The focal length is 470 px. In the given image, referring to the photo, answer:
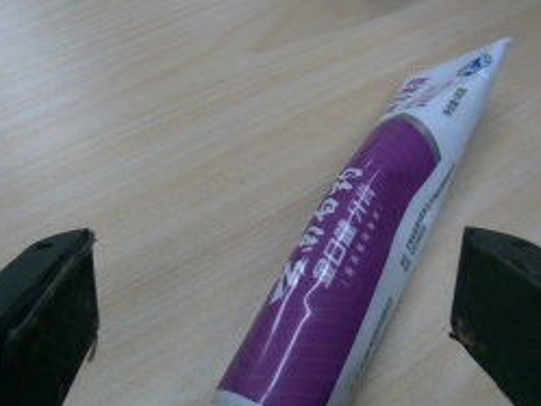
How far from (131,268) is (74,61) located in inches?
5.17

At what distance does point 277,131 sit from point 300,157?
0.059 feet

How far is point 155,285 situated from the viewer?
0.152m

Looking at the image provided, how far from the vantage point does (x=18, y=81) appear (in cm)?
22.3

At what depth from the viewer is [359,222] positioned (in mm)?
133

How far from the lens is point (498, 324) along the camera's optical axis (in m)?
0.084

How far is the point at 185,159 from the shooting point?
7.43 inches

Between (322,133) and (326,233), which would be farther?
(322,133)

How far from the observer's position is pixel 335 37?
247 millimetres

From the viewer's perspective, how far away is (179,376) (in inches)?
5.22

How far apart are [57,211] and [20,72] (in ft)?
0.326

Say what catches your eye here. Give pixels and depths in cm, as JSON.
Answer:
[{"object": "toothpaste tube", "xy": [355, 252], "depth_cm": 12.8}]

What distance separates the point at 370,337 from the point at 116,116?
0.145 metres

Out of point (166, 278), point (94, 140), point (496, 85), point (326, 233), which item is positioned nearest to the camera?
point (326, 233)

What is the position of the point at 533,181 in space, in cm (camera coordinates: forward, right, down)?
(18.5, 9.9, -0.8)

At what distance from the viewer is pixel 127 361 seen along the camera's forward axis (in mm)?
135

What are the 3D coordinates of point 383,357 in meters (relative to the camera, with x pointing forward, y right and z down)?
(0.138, 0.033, 0.045)

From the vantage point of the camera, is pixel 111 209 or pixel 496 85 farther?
pixel 496 85
